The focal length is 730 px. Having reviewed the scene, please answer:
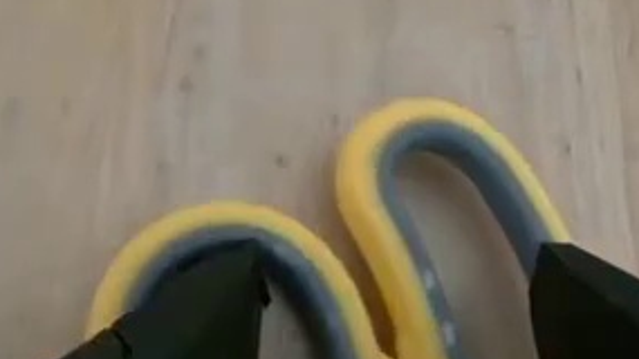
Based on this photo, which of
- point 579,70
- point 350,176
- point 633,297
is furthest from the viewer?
point 579,70

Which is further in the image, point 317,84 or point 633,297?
point 317,84

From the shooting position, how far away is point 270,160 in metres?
0.108

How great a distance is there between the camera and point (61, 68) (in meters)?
0.104

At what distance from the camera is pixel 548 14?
0.129 meters

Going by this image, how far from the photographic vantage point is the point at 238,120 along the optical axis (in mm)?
109

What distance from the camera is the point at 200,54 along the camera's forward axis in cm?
11.0

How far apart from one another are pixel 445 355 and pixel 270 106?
0.145ft

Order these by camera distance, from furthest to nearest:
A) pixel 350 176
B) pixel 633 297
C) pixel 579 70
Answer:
pixel 579 70 → pixel 350 176 → pixel 633 297

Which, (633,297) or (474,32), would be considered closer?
(633,297)

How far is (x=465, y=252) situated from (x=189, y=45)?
53 mm

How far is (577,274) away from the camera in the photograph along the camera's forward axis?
9.2cm

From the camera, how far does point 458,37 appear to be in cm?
12.3

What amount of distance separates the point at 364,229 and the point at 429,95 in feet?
0.089

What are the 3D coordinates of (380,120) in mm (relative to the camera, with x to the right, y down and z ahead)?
(9, -9, 110)

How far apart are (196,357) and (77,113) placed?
0.149 feet

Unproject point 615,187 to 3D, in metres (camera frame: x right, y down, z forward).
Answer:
(0.050, 0.001, 0.123)

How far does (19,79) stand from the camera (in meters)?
0.102

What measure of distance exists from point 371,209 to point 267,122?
20 millimetres

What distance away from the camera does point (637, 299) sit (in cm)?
8.5

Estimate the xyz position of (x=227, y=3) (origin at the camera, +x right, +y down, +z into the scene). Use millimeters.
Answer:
(-14, -27, 113)
